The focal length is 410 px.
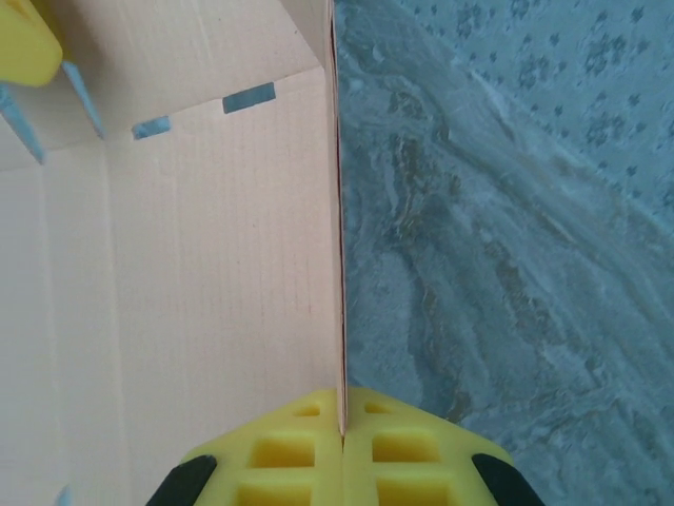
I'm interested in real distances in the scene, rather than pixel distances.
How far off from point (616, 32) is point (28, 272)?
562mm

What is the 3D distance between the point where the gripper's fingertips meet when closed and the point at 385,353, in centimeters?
28.2

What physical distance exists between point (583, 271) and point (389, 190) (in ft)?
0.75

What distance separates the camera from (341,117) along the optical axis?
50.6cm

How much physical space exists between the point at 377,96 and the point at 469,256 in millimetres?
235

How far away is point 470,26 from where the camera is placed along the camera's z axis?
0.56 metres

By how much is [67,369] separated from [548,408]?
372mm

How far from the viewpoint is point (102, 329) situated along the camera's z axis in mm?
156

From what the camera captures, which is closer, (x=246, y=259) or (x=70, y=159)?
(x=246, y=259)

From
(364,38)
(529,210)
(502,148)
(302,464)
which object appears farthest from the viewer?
(364,38)

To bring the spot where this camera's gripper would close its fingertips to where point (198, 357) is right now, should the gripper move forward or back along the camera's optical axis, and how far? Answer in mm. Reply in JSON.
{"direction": "forward", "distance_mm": 48}

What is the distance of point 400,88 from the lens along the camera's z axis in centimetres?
52.8

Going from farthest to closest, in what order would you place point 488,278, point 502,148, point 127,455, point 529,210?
point 502,148 > point 529,210 > point 488,278 > point 127,455

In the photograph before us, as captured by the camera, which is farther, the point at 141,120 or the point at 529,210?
the point at 529,210

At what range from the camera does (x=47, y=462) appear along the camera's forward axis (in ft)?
0.55

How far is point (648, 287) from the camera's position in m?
0.44

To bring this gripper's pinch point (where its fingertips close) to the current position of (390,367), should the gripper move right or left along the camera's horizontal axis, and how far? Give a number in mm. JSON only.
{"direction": "right", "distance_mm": 45}

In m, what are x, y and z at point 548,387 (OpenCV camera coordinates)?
(0.193, 0.123, 0.375)

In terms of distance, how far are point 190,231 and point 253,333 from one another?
0.135 ft

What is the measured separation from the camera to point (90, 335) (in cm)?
15.7

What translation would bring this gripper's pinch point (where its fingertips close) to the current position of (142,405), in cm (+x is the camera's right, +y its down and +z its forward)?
(-7.4, 2.1, 5.8)

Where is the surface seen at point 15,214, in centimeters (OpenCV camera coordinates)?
(-12.5, -1.5, 15.8)

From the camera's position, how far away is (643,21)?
0.42 m

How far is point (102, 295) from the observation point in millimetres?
155

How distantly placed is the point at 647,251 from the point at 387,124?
0.33 m

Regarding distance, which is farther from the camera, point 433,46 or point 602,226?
point 433,46

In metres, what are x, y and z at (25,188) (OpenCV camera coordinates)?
(-0.121, -0.025, 0.157)
